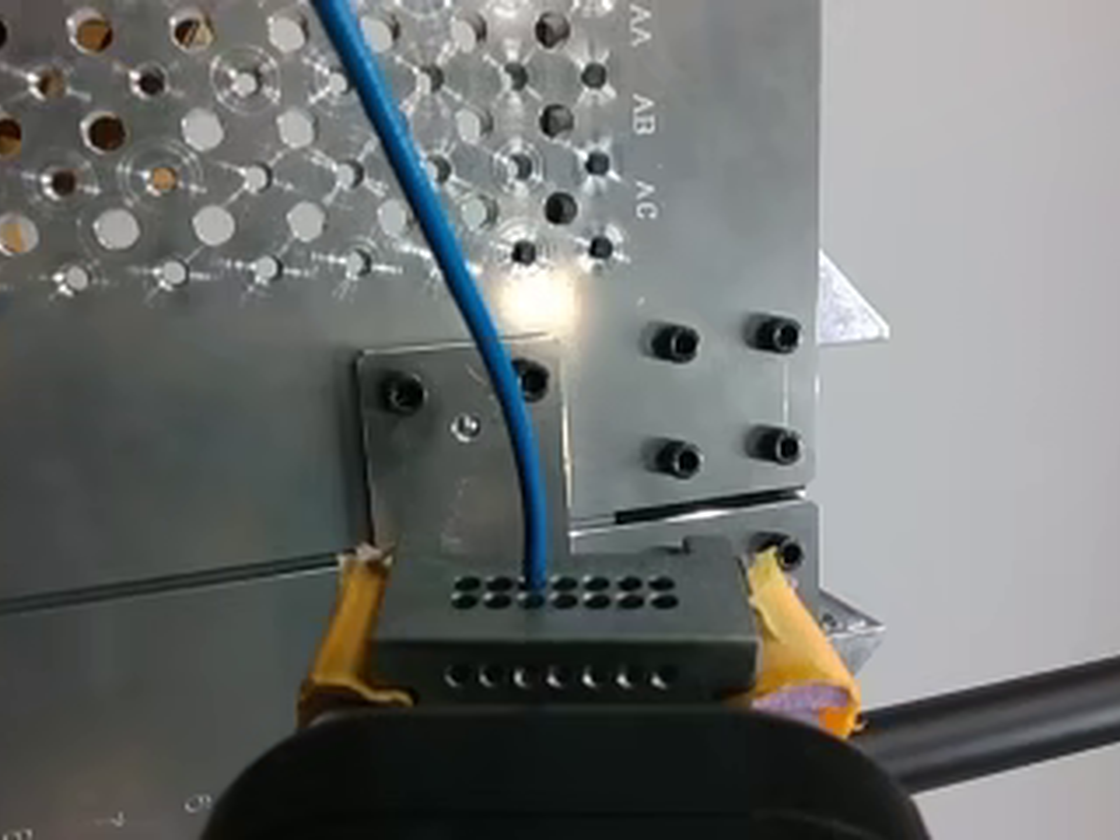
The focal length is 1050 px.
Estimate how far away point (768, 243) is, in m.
0.27
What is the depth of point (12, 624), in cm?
23.4
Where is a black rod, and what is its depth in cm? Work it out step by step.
Location: (964, 736)
Edges: (1064, 671), (1084, 749)
Size in the image = sqrt((1084 - 1064)^2 + (749 - 671)^2) = 81 px
Actual size ≈ 2.8 cm
Depth = focal length * actual size / size in the image = 1050 * 2.8 / 81 = 36.3 cm
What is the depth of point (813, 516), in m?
0.29
